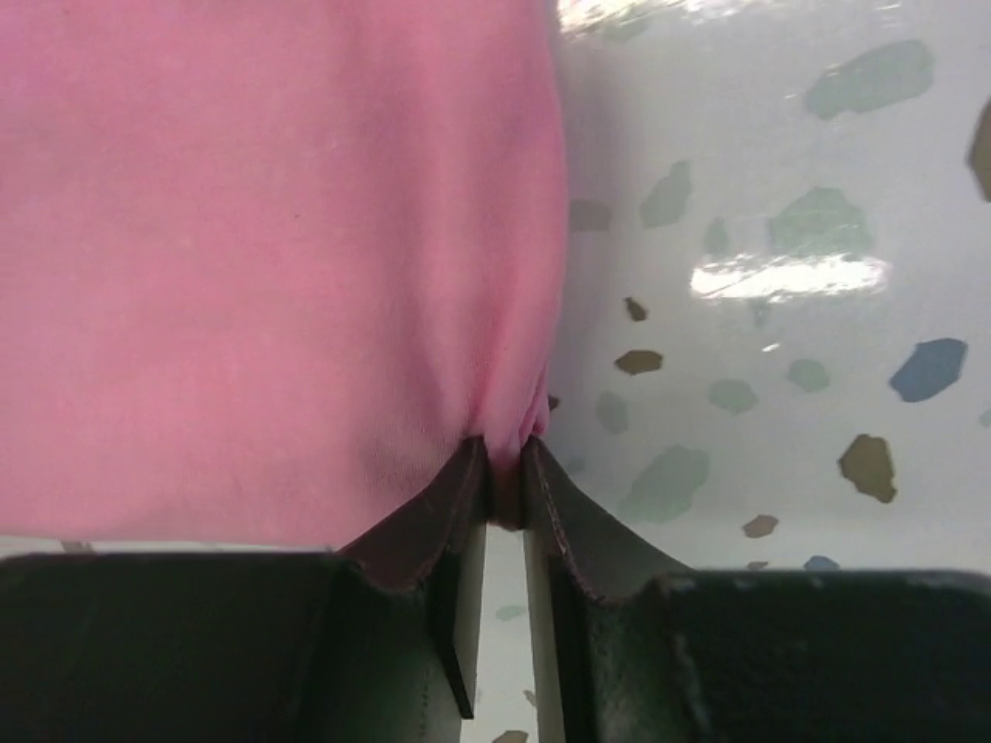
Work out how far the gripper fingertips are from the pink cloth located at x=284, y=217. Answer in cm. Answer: 7
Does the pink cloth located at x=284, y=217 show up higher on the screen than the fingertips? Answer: yes
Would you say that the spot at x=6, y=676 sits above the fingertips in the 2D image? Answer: no
